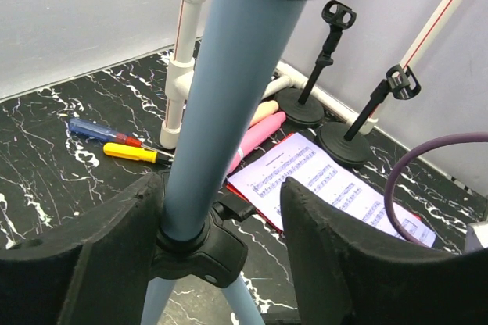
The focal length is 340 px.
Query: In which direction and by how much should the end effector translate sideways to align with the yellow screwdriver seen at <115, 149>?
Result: 167 mm left
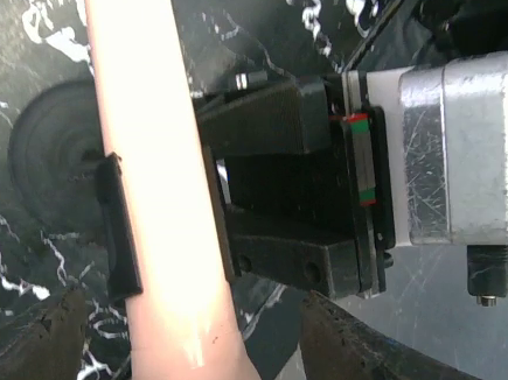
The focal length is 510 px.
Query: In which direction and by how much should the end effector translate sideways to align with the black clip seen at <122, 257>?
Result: 20 mm left
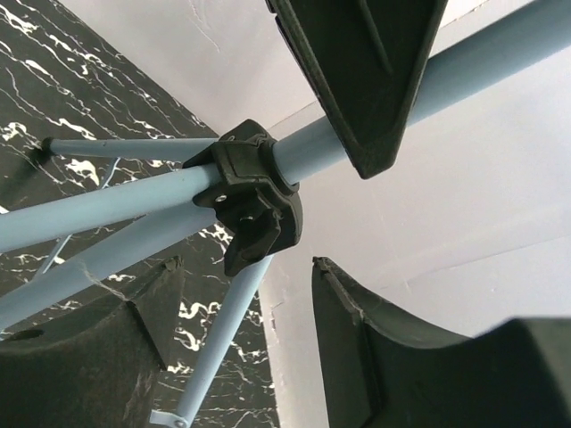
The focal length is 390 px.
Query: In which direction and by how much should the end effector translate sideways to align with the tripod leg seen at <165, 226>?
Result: 38 mm left
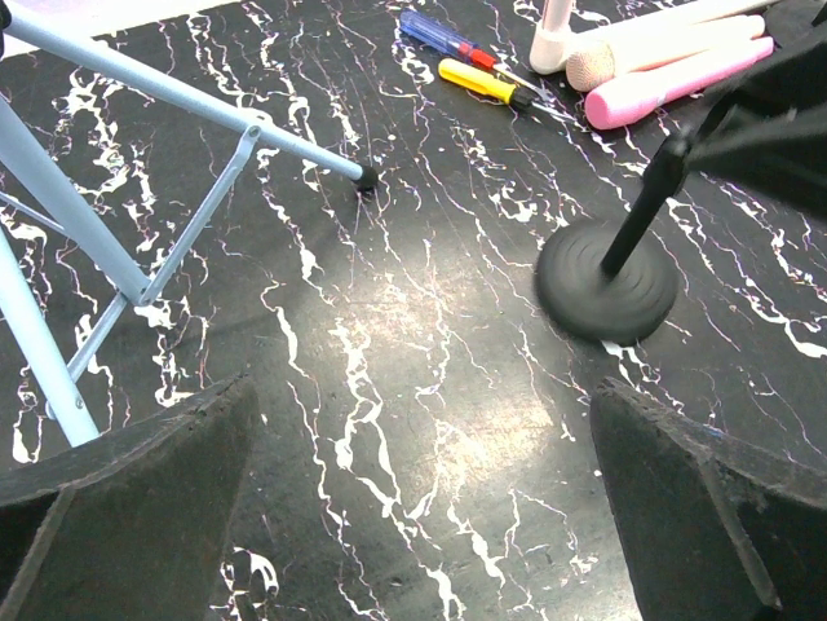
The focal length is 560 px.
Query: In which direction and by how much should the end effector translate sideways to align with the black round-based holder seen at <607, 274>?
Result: 142 mm right
